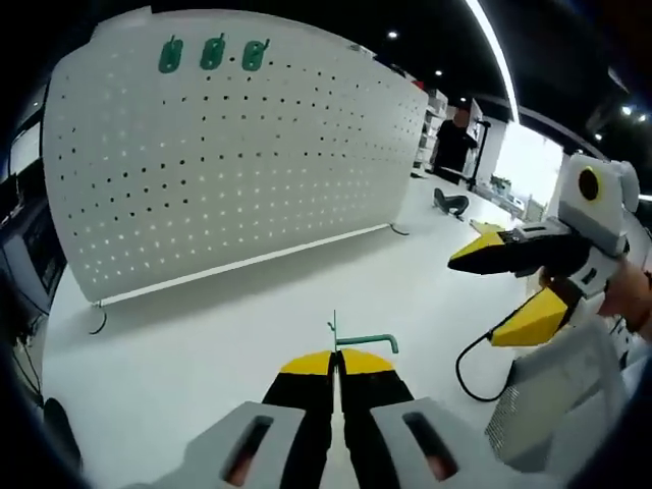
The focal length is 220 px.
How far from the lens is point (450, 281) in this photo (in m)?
0.396

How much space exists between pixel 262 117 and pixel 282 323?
0.267 metres

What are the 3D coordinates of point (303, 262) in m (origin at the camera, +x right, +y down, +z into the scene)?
(-0.049, 0.022, 0.375)

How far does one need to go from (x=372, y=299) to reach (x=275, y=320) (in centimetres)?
15.0

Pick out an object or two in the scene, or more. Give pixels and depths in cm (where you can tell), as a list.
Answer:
- green hook (359, 340)
- pegboard (234, 164): 24.3 cm

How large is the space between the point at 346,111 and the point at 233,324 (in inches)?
14.03

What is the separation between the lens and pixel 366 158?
0.385 metres

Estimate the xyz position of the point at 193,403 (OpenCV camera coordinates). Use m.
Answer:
(-0.139, 0.155, 0.141)

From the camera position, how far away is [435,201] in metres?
0.821

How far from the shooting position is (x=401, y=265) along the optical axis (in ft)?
1.374

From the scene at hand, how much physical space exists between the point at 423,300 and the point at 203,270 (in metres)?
0.363

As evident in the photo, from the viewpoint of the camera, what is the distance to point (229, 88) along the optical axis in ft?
0.590

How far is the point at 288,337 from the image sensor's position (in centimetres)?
24.3

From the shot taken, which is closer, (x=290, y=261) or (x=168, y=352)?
(x=168, y=352)

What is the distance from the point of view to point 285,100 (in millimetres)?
232

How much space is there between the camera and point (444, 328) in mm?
287

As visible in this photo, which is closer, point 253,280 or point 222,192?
point 222,192

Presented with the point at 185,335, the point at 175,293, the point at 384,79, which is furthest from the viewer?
the point at 384,79
